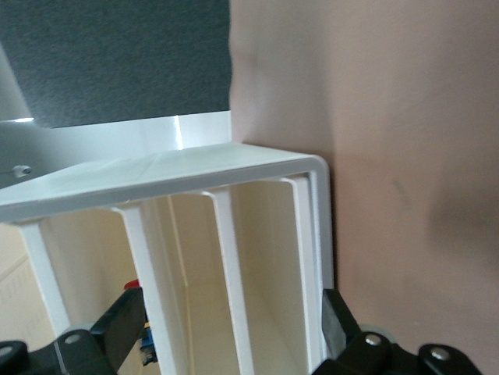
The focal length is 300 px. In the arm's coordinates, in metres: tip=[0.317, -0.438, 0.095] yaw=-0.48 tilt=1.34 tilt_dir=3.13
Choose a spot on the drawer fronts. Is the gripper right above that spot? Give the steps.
Drawer fronts: at (227, 258)
Going straight down, the gripper lands at: (396, 266)
Offset right in the picture ≈ -0.070 m
Offset up in the picture ≈ -0.032 m (measured in the arm's xy plane; from this camera angle, the point appears above the landing spot)
Picture right, in the arm's axes = (cos(yaw), sin(yaw)) = (cos(-0.48), sin(-0.48)) = (0.887, -0.462)
Picture up, in the arm's axes = (-sin(yaw), cos(yaw)) = (0.462, 0.887)
Move = offset right * picture right + offset up * picture up = -0.070 * (0.887, -0.462) + (-0.032) * (0.462, 0.887) = (-0.077, 0.004) m
Goal = tip + move = (0.317, -0.438) + (-0.077, 0.004) = (0.240, -0.434) m
Distance to move = sqrt((-0.077)^2 + 0.004^2) = 0.077 m
Lined up (within 0.02 m)? 0.077 >= 0.02, so no
